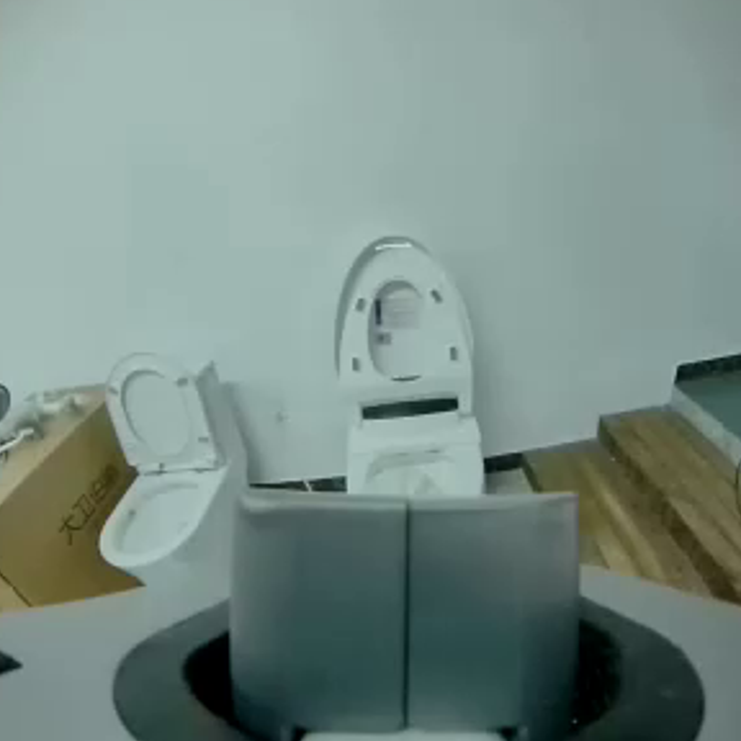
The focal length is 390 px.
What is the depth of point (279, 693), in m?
0.060
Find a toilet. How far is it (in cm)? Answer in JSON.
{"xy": [407, 446], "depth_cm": 118.9}
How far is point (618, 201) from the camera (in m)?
1.197
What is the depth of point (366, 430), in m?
1.216
